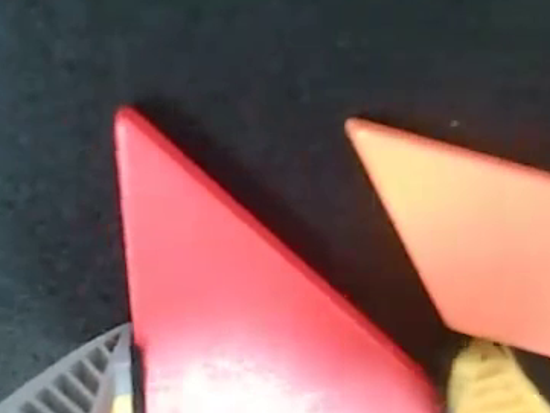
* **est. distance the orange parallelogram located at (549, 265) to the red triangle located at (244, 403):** 5.3 cm.
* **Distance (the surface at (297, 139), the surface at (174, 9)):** 2.5 cm.
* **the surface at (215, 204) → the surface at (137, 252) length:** 1.5 cm.
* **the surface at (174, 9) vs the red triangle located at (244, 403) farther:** The red triangle located at (244, 403).
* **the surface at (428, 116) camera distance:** 10.3 cm.
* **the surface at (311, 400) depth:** 11.8 cm.
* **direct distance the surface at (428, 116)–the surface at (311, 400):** 5.0 cm.
